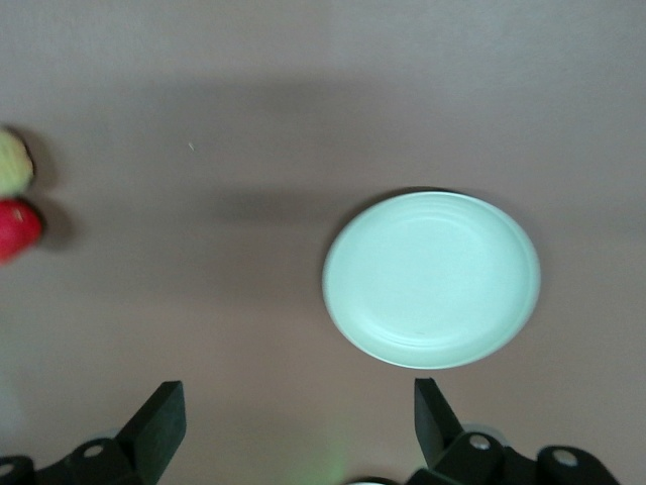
Tell me the along-axis distance from the gripper's tips to the red fruit at x=21, y=224.
Options: 133 mm | 292 mm
292 mm
How far should the hand move laterally to line up with the red fruit at x=21, y=224?
Options: left 336 mm | right 336 mm
left 336 mm
What's the image-vertical offset of the red fruit at x=21, y=224 from the gripper's line in the wrist camera?
Options: up 49 mm | down 49 mm
up 49 mm
